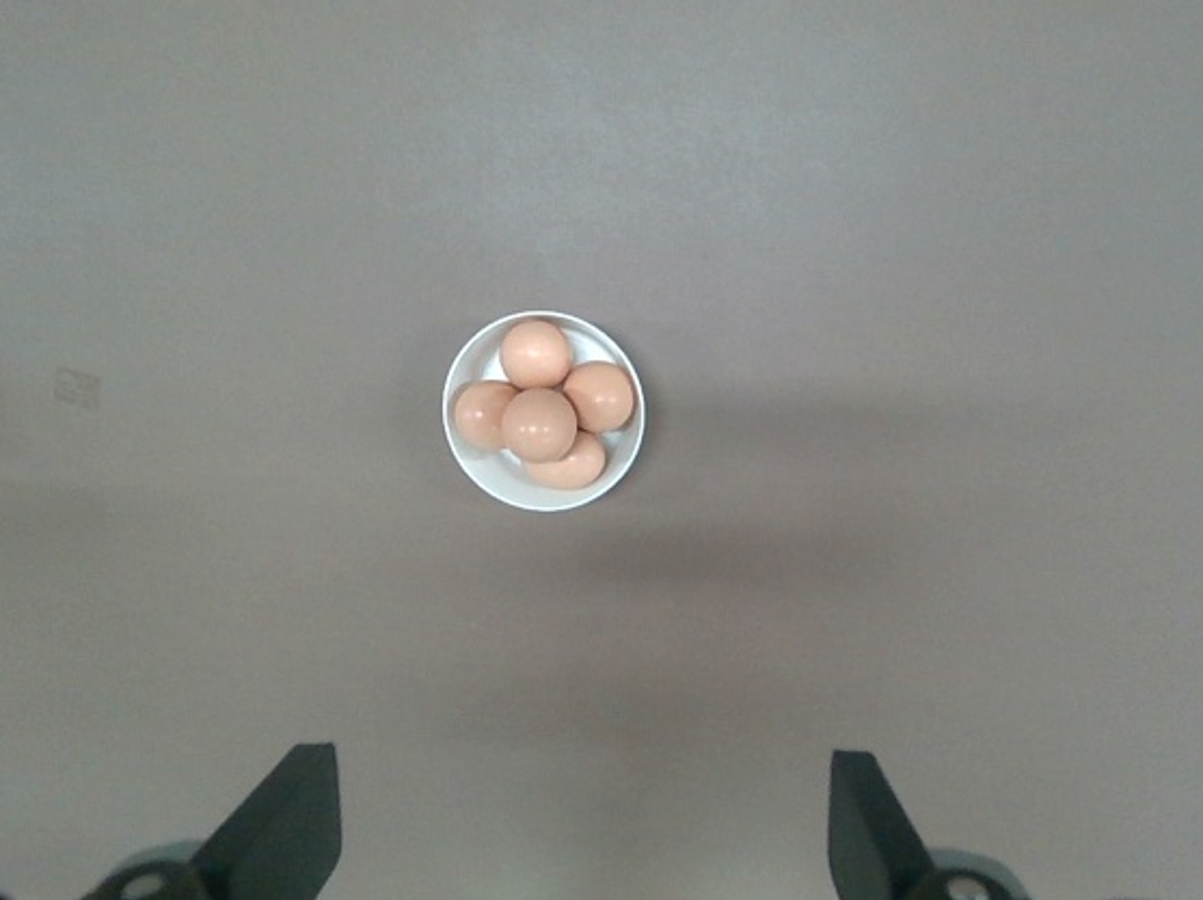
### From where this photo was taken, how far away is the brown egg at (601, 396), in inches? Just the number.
18.9

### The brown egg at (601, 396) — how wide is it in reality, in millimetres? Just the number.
38

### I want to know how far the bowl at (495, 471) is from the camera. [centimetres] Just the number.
51.2

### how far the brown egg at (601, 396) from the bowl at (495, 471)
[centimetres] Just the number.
8.5

